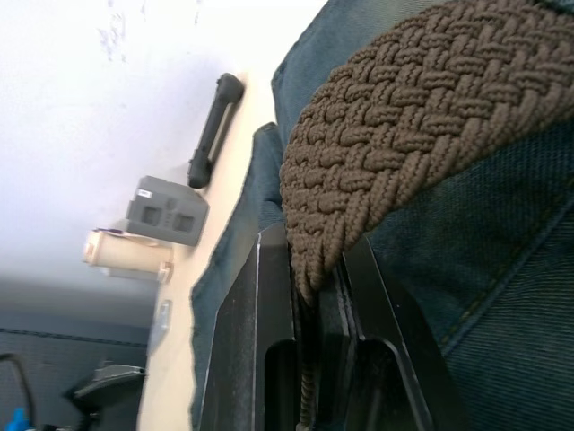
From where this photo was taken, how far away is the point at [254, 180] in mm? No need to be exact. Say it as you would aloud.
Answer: three hundred eighty millimetres
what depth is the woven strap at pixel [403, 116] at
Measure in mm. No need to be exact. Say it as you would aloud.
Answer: sixty-four millimetres
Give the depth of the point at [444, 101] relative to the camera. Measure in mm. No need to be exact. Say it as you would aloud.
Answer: sixty-two millimetres
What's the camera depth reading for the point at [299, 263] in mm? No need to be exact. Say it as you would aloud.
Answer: sixty-seven millimetres
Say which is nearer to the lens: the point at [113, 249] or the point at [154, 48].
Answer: the point at [154, 48]
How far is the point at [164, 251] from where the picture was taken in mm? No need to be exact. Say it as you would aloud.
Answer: eight hundred thirty-four millimetres
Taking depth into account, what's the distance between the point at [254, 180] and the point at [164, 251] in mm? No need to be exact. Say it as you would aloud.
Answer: five hundred thirty-seven millimetres
